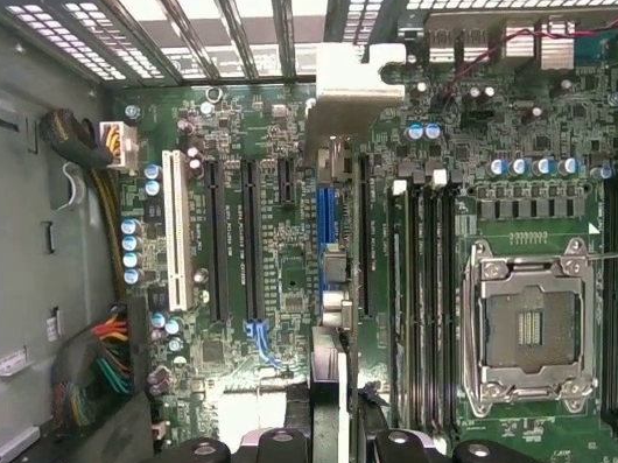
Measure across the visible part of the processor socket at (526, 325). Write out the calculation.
Real size ≈ 8.3 cm
Edges: (525, 257), (529, 400)
Apparent size = √((529 - 525)² + (400 - 257)²) = 143 px
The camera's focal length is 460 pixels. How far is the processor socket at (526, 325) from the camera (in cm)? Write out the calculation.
Distance from the camera = focal length · real size / apparent size = 460 · 8.3 / 143 = 26.7 cm
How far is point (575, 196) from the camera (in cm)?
25.9
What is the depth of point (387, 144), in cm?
25.6
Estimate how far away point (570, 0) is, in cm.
21.1
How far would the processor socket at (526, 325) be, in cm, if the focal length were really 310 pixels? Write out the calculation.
Distance from the camera = focal length · real size / apparent size = 310 · 8.3 / 143 = 18.0 cm
